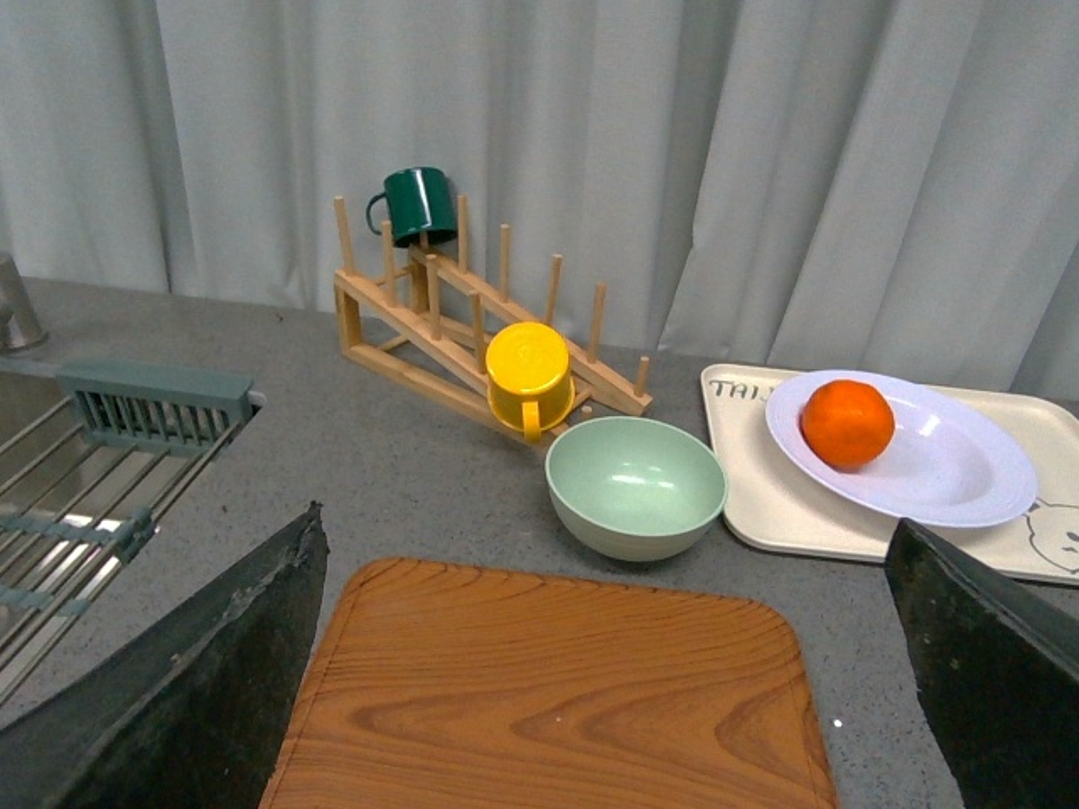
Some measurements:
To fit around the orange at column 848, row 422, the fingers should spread 3 inches.
